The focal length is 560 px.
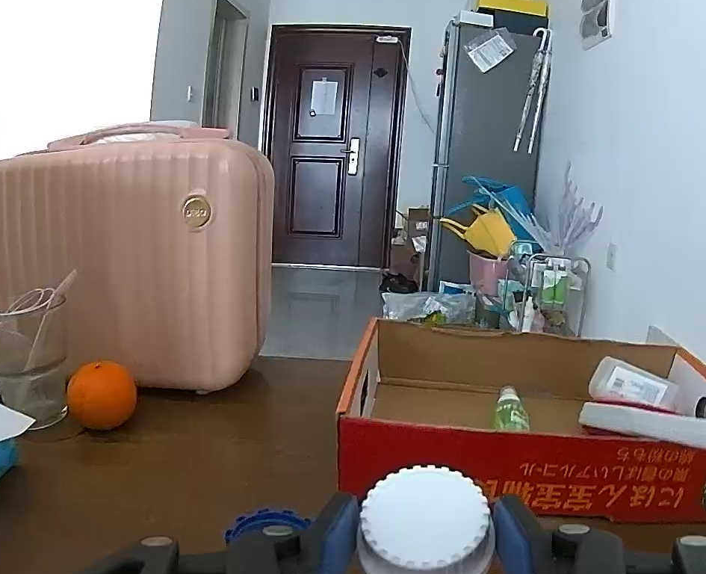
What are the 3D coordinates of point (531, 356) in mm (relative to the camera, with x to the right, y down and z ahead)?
(175, 66, 526)

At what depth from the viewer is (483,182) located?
263.4 centimetres

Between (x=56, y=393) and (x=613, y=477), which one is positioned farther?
(x=56, y=393)

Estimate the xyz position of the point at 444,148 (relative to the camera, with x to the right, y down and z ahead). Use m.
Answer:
(0.472, -0.755, 2.931)

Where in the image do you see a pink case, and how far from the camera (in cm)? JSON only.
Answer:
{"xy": [133, 261], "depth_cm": 46.9}

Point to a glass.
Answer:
(25, 350)

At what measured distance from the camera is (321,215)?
4.743 metres

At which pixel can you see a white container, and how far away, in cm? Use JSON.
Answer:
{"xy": [633, 384], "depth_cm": 44.3}

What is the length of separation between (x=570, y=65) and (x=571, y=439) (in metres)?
2.502

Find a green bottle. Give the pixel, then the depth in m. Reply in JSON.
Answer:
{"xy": [510, 408], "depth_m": 0.437}

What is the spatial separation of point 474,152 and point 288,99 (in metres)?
2.200

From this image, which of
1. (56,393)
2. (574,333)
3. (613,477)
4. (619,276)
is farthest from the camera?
(574,333)

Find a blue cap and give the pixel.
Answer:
(260, 520)

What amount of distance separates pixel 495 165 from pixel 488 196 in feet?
1.188

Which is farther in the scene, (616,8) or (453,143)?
(453,143)

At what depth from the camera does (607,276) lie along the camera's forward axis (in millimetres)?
1803

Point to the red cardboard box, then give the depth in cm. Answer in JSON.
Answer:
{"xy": [551, 477], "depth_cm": 32.0}

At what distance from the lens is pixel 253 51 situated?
4.096m

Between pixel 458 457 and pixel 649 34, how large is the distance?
174.0 centimetres

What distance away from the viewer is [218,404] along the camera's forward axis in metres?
0.494

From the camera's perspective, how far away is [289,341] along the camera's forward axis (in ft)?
9.925

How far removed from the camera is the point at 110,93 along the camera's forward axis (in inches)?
97.38

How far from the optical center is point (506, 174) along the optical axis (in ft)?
9.576
